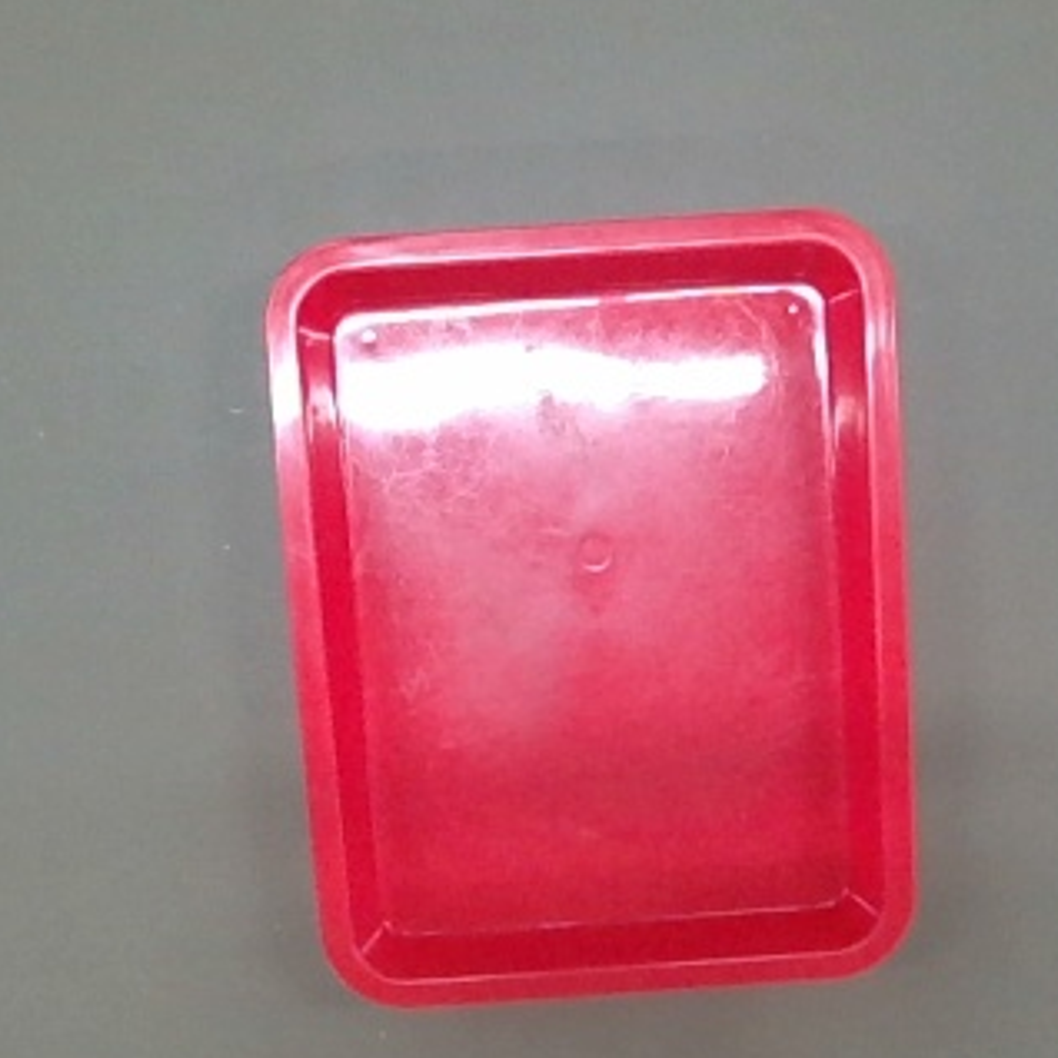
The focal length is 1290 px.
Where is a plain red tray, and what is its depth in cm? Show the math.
Position in the image: (593, 454)
Edges: (575, 228), (625, 988)
Size in pixels = sqrt((625 - 575)^2 + (988 - 228)^2) = 762 px
Real size: about 32.8 cm
Depth = focal length * real size / size in pixels = 1290 * 32.8 / 762 = 55.5 cm
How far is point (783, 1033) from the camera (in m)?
0.61
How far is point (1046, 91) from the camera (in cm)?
55.7
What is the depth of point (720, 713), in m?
0.59
